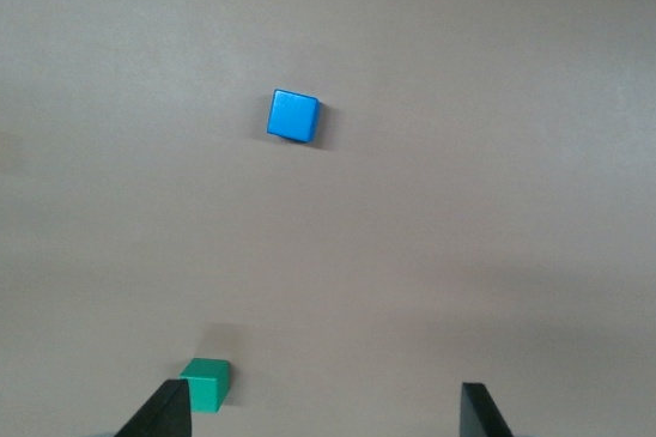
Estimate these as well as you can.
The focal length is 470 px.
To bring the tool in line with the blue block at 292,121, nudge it left.
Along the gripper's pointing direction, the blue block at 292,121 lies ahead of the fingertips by 37 centimetres.
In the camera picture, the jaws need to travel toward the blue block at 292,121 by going up.
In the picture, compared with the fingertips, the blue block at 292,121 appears higher.
